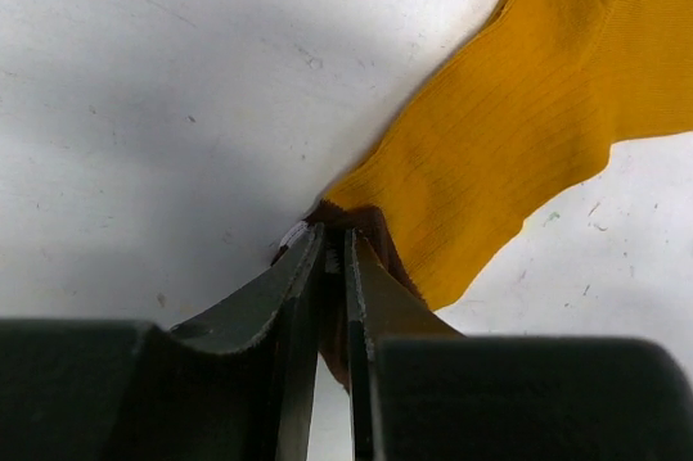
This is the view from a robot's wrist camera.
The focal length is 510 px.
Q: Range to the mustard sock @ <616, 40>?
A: 7.8 inches
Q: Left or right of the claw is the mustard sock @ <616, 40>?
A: Right
